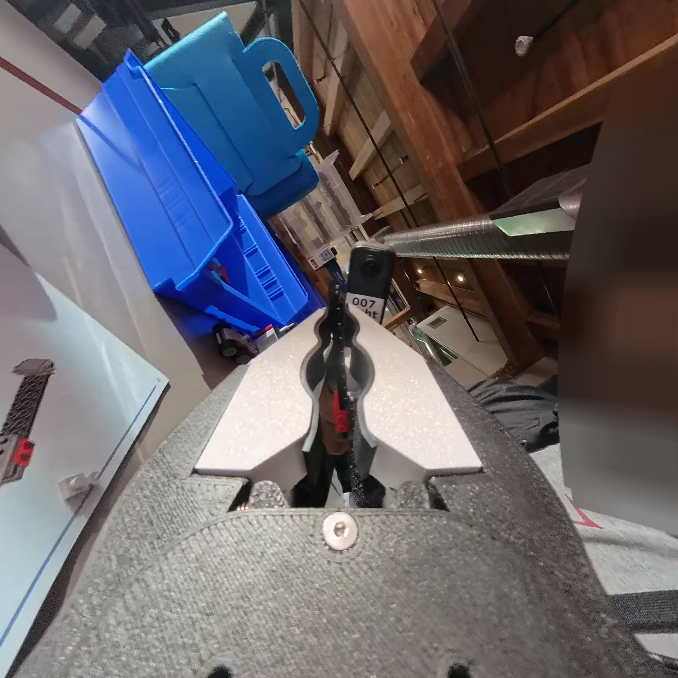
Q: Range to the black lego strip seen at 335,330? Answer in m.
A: 0.138 m
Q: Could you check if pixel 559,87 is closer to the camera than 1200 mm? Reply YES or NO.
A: NO
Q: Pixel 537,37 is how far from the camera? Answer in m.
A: 2.256 m
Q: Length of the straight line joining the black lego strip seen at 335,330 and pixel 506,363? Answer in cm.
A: 566.2 cm
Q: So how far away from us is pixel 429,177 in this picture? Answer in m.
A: 3.630 m
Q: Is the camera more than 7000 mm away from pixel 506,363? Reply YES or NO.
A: NO
